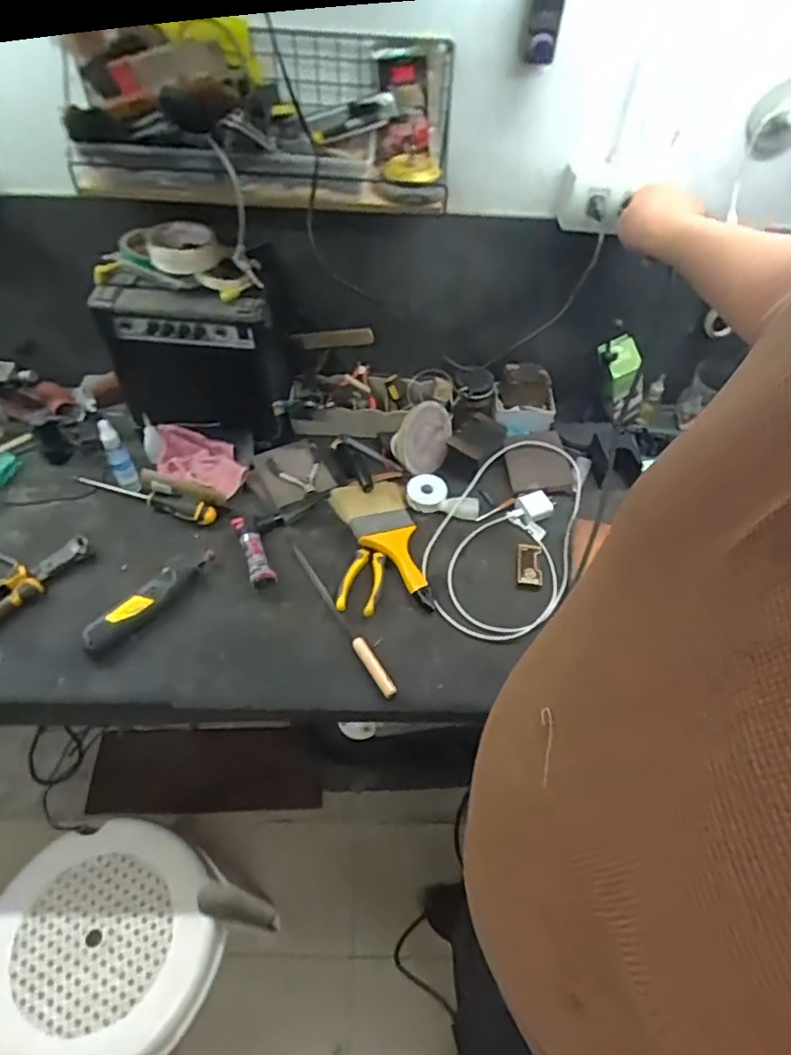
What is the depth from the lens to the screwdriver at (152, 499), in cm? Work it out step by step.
Edge pixels: (80, 477), (212, 524)
True size across the view ≈ 21.3 cm
Apparent size = √((212 − 80)² + (524 − 477)²) = 140 px
Focal length ≈ 610 px
Distance = focal length × true size / apparent size = 610 × 21.3 / 140 = 92.8 cm
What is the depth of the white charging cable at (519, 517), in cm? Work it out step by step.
Edge pixels: (502, 446), (502, 645)
True size across the view ≈ 30.2 cm
Apparent size = 645 − 446 = 199 px
Distance = focal length × true size / apparent size = 610 × 30.2 / 199 = 92.6 cm
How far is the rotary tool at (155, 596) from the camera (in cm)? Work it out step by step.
Edge pixels: (84, 649), (213, 552)
True size across the view ≈ 21.6 cm
Apparent size = √((213 − 84)² + (649 − 552)²) = 161 px
Distance = focal length × true size / apparent size = 610 × 21.6 / 161 = 81.8 cm
